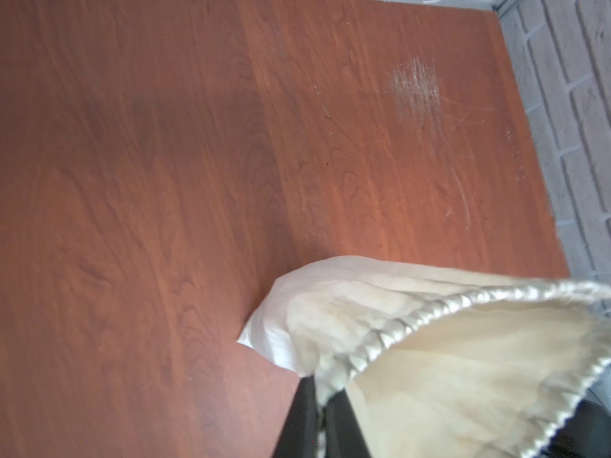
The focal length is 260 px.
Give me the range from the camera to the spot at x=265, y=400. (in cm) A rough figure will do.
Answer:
35 centimeters from the camera.
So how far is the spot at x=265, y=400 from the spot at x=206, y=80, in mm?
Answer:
422 millimeters or so.
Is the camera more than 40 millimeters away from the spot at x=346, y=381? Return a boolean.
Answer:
true
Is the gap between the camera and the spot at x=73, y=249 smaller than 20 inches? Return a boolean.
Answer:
true
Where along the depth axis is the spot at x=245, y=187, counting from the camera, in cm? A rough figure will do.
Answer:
I'd say 38 centimeters.
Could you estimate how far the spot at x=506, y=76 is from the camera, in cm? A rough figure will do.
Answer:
57 centimeters or so.
